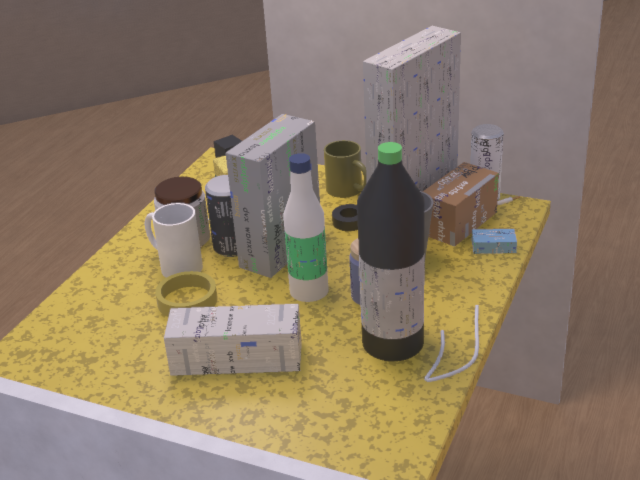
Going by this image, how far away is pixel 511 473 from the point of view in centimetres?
213.2

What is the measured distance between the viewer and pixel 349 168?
170.1 cm

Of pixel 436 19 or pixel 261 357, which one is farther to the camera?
pixel 436 19

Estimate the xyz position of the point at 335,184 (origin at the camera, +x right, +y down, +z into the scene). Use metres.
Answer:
(0.028, -0.099, 1.721)

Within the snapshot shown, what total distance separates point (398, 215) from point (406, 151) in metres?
0.36

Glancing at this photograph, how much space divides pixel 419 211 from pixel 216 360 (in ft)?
1.15

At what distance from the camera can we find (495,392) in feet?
7.73

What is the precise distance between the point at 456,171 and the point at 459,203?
0.10 metres

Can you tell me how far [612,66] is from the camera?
12.996ft

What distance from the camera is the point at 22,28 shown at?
11.976 ft

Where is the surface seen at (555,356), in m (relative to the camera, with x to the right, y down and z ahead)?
(0.544, 0.269, 2.236)

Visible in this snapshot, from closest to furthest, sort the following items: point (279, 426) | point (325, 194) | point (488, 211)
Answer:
1. point (279, 426)
2. point (488, 211)
3. point (325, 194)

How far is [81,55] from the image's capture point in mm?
3786

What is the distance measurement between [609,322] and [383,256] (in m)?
1.49

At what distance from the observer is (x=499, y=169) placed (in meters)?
1.65

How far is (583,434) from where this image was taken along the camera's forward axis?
2.22m

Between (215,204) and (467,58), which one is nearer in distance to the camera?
(215,204)
